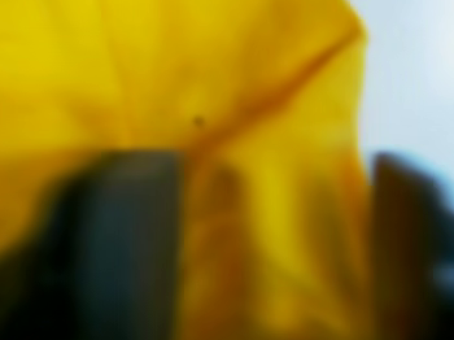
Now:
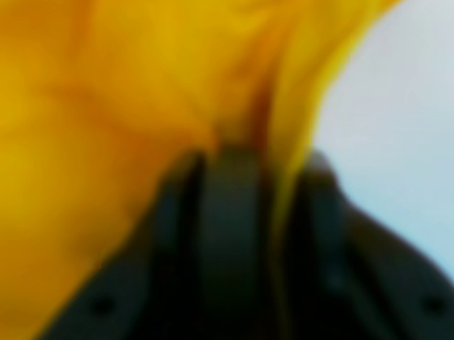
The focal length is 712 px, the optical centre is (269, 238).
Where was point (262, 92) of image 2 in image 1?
moved
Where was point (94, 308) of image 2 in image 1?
on the gripper
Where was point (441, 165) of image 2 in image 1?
out of view
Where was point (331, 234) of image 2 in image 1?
on the gripper
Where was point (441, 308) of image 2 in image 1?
on the gripper
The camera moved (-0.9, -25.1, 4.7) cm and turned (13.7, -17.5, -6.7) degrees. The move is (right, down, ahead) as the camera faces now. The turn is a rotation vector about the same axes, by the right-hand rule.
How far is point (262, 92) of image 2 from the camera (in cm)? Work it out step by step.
Match in image 1: it moved, so can't triangulate
Depth ≈ 12.2 cm
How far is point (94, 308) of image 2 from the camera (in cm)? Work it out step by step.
Match in image 1: it moves with the camera, so can't triangulate
Depth ≈ 8.7 cm
